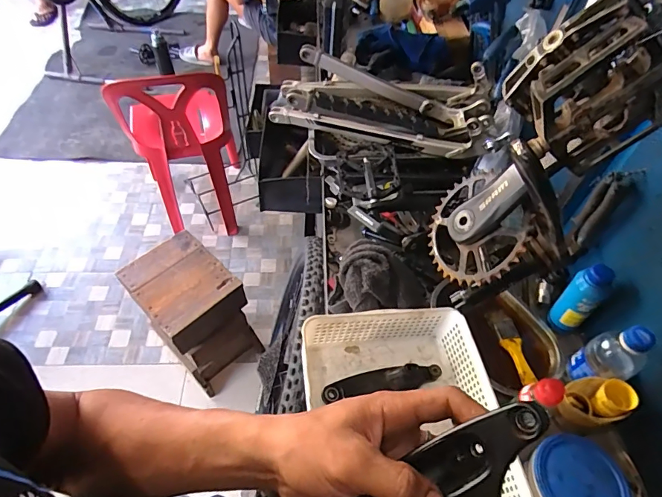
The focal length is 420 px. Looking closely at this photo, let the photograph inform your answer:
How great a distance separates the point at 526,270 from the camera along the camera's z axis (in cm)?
47.3

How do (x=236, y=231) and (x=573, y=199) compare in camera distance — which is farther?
(x=236, y=231)

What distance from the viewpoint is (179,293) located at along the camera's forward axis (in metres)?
1.216

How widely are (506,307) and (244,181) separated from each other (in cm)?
155.3

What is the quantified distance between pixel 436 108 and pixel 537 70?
0.583 metres

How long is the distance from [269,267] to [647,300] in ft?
4.516

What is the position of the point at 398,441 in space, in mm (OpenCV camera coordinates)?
(45, 130, 282)

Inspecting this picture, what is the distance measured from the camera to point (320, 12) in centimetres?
138.2

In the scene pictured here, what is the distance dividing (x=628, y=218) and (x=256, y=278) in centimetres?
137.6

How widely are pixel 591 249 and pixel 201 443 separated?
25.45 inches

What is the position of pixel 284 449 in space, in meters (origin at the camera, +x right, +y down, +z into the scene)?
(-0.030, 0.129, 0.267)

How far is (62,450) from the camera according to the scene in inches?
12.95

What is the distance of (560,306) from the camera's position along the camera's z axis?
65.6cm

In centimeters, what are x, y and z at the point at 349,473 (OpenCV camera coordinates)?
(1.1, 13.0, 24.0)

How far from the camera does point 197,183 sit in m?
1.937

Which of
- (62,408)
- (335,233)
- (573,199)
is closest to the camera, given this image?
(62,408)

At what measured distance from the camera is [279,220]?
1.933 meters

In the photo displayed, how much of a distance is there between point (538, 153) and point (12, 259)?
6.656 ft

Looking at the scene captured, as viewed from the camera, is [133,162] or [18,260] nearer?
[18,260]

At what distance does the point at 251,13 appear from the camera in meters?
2.295

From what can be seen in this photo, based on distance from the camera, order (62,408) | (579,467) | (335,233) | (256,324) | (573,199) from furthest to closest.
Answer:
(256,324) → (335,233) → (573,199) → (579,467) → (62,408)

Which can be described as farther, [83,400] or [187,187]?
[187,187]

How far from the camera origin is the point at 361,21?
1343 millimetres
